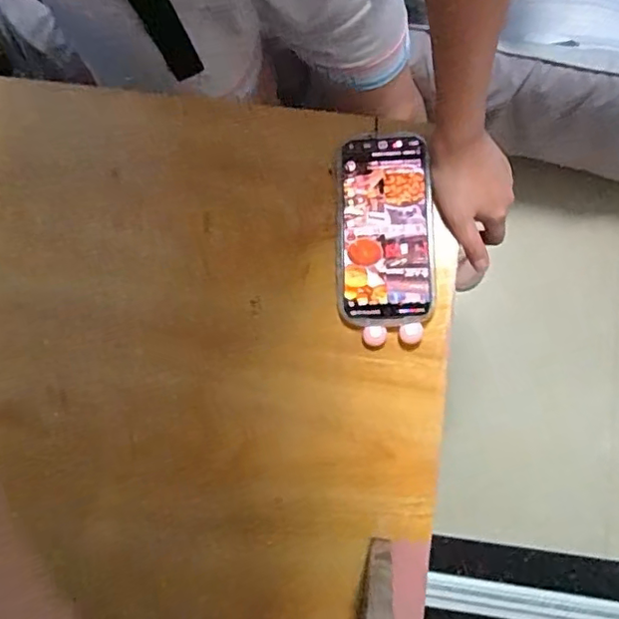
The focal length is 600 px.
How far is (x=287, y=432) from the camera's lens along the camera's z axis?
524 mm

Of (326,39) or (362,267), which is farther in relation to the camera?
(326,39)

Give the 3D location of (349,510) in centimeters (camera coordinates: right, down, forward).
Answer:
(3.4, 16.1, 50.0)

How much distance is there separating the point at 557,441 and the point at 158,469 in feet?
3.514

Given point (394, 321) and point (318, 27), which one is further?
point (318, 27)

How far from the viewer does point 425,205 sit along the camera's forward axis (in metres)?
0.501

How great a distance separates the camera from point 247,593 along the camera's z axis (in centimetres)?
50.7

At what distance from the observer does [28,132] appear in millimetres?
565

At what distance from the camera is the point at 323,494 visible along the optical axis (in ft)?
1.666

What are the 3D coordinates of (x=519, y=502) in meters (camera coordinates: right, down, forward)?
(0.454, 0.414, 1.282)

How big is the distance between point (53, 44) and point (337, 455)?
45.1 cm

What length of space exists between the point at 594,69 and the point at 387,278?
629 mm

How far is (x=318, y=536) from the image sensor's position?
1.654 feet

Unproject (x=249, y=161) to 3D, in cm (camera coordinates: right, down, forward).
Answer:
(-5.4, -13.7, 54.9)

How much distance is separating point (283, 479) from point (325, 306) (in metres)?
0.147

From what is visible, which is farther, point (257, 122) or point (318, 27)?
point (318, 27)

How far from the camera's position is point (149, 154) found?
568 millimetres

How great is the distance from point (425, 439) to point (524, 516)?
36.15 inches

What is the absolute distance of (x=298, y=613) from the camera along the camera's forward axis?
0.493 m

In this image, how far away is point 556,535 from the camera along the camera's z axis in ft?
4.094

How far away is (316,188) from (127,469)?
28.5cm

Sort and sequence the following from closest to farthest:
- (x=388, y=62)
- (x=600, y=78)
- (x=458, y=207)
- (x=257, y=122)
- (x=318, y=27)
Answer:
(x=458, y=207)
(x=257, y=122)
(x=318, y=27)
(x=388, y=62)
(x=600, y=78)

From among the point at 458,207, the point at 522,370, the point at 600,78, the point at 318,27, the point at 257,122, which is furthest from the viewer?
the point at 522,370
